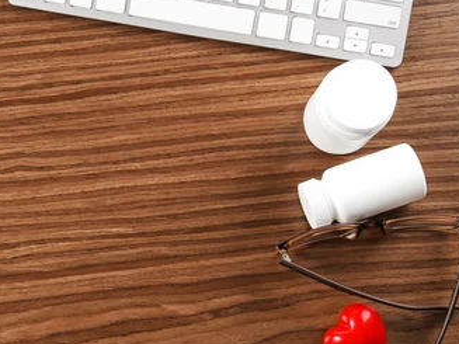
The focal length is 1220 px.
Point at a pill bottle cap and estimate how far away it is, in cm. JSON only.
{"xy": [357, 98], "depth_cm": 83.2}
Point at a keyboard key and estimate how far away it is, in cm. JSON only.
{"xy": [193, 13], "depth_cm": 89.1}
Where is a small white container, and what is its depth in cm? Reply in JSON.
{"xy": [364, 187], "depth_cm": 85.5}
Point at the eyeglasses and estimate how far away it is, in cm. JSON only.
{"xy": [385, 229], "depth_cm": 87.6}
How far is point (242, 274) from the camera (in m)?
0.887
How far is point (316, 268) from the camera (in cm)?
88.7
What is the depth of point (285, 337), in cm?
88.4
